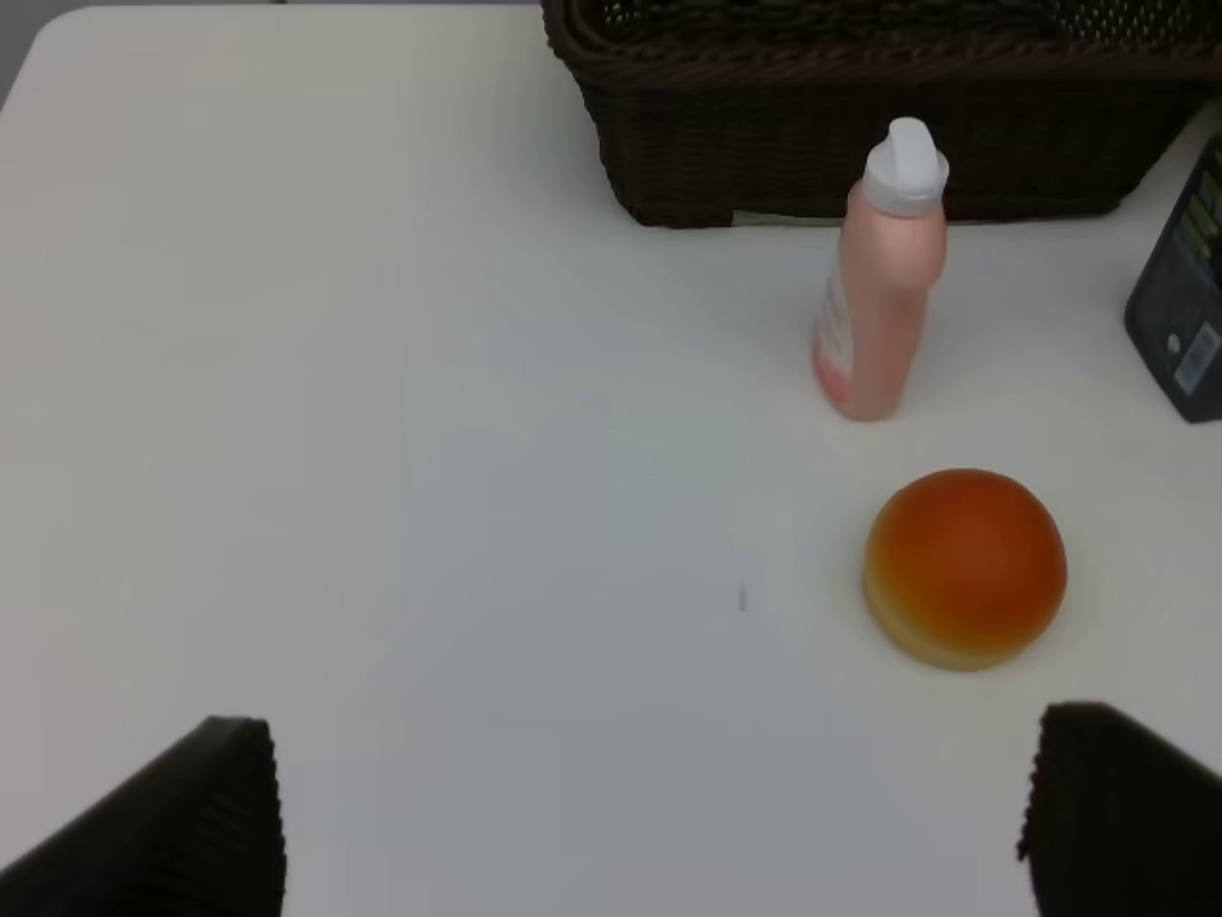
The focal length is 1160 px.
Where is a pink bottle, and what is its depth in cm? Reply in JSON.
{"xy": [892, 237], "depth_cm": 40.8}
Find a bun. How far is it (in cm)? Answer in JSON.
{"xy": [965, 553], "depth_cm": 38.7}
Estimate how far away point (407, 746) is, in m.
0.398
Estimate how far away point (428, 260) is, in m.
0.529
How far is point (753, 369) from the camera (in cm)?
49.6
